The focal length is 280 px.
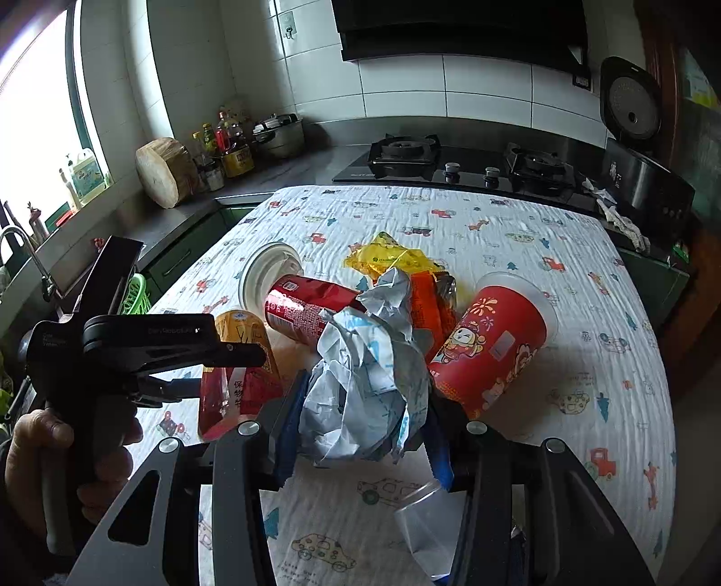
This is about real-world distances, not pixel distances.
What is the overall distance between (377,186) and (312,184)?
224mm

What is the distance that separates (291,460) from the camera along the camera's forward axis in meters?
0.076

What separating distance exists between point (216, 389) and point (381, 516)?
15.8 cm

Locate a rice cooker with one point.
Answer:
[640,149]

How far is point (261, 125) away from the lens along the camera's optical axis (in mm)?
887

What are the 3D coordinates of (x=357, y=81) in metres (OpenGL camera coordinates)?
(-0.010, 0.902, -0.842)

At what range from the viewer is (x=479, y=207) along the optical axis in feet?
1.579

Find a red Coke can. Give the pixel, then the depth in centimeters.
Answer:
[311,307], 25.0 centimeters

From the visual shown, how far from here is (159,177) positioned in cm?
77.5

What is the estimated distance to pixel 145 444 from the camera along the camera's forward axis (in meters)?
0.221

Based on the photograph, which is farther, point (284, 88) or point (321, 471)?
point (284, 88)

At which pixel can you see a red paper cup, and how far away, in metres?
(491, 347), 0.186 metres

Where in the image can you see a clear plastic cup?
(428, 528)

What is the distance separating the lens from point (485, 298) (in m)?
0.214

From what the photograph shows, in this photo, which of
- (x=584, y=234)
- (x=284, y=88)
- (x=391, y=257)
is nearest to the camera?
(x=391, y=257)

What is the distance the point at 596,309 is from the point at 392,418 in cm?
35.4

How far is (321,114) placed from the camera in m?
0.993

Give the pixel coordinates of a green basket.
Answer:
[135, 298]

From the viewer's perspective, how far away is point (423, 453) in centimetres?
20.1

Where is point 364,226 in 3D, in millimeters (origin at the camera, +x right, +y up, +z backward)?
(9, 140, -470)

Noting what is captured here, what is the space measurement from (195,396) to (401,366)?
0.222m

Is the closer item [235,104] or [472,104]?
[472,104]

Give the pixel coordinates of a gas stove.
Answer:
(455,162)
